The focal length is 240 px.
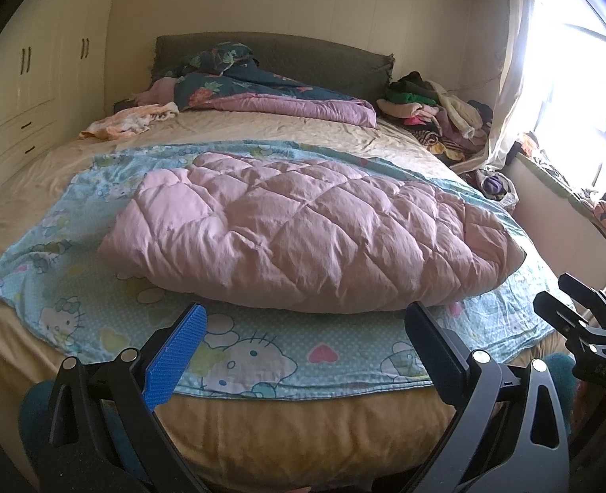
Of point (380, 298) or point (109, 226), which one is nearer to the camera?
point (380, 298)

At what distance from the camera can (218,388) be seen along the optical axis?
193mm

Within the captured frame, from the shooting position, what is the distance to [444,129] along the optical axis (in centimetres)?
151.4

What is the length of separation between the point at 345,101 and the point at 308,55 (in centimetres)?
79.8

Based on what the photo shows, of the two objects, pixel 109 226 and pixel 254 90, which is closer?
pixel 109 226

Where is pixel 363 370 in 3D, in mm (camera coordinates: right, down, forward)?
(63, 131, 230)

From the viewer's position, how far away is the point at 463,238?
1.061ft

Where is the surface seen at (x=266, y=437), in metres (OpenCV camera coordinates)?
(-0.032, 0.173, 0.169)

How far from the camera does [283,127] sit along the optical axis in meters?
0.96

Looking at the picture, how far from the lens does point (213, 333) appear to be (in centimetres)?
22.9

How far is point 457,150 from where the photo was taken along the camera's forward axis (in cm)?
157.9

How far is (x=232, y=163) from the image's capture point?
1.167ft

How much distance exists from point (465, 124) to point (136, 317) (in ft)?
6.92

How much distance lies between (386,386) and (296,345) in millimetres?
108

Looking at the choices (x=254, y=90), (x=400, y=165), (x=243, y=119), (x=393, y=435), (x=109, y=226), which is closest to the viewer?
(x=393, y=435)

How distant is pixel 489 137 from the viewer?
1.34 meters

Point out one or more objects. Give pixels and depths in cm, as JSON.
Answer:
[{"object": "pink quilted garment", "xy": [304, 235], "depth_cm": 22.4}, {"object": "cartoon sheet", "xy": [265, 358], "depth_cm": 22.3}]

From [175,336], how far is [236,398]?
0.16 metres
